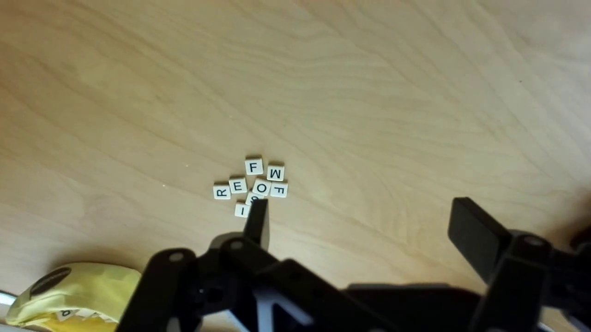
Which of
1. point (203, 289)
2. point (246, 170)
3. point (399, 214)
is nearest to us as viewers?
point (203, 289)

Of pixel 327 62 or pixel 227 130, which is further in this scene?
pixel 227 130

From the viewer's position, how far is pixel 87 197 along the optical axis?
40.2 cm

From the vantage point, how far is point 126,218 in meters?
0.417

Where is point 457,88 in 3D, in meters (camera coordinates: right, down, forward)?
(0.159, -0.080, 0.339)

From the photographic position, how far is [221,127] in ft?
1.180

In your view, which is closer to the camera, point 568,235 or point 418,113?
point 418,113

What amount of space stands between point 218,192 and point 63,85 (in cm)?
18.8

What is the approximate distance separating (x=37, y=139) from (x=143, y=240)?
0.535ft

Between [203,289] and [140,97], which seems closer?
[203,289]

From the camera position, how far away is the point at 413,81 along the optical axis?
33.6cm

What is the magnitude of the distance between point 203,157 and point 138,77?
0.104m

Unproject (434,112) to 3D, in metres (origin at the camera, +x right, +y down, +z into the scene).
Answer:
(0.142, -0.058, 0.353)

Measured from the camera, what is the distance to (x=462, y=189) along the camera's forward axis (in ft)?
1.311

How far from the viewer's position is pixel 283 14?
1.000 ft

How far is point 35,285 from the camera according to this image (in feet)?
1.361

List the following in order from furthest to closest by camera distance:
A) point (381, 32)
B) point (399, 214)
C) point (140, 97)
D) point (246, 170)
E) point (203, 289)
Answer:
point (399, 214) > point (246, 170) > point (140, 97) > point (381, 32) > point (203, 289)

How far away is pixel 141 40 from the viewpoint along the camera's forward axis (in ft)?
1.038

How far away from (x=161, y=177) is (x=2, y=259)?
26.9 centimetres

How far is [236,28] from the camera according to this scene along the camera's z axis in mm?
312

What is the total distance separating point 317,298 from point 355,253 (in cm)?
38.5

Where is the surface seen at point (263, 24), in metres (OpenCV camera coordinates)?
(-0.031, -0.132, 0.309)

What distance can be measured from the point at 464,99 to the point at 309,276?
0.319m
